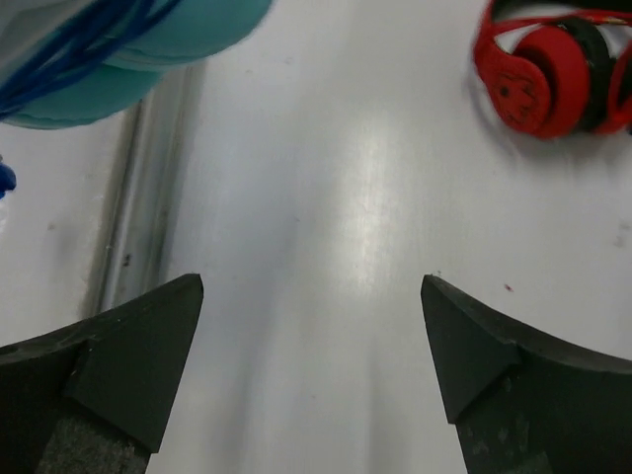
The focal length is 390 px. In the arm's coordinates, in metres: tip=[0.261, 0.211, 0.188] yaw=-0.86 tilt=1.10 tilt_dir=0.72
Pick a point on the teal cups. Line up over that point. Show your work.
Teal cups: at (149, 40)
Where the gripper would land: (324, 306)
Gap right in the picture ~ -0.057 m
Gap up in the picture ~ 0.085 m
Picture right, in the arm's axes = (cos(yaw), sin(yaw)) = (cos(-0.86), sin(-0.86)) = (0.652, -0.758)
Picture up, in the arm's axes = (-sin(yaw), cos(yaw)) = (0.758, 0.652)
Move = gap right * picture right + gap up * picture up = -0.057 * (0.652, -0.758) + 0.085 * (0.758, 0.652) = (0.027, 0.099) m
New position = tip + move = (0.261, 0.211) + (0.027, 0.099) = (0.288, 0.310) m
Distance to move = sqrt(0.027**2 + 0.099**2) = 0.103 m
Lined up already (within 0.02 m)? 0.103 >= 0.02, so no
